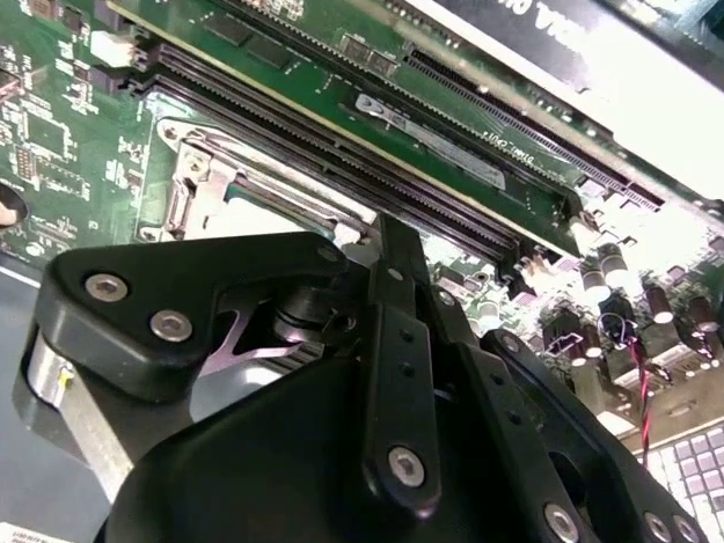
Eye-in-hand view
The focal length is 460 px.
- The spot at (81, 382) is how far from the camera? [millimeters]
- 68 millimeters
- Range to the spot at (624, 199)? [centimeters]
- 14.6 centimeters
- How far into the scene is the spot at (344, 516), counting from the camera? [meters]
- 0.061 meters
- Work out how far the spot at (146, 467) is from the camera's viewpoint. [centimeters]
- 5.5 centimeters
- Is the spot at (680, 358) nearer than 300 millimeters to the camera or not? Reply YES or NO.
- YES
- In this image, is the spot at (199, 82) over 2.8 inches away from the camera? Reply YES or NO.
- YES
